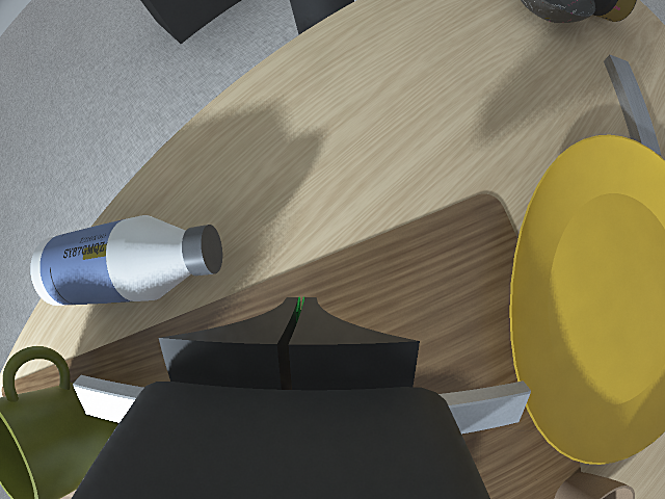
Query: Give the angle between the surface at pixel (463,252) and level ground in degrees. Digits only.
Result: 0
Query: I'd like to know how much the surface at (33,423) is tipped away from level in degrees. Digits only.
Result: 90
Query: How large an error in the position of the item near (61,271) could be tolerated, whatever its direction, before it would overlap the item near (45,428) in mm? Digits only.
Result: 34
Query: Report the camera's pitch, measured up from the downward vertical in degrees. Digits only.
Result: 10
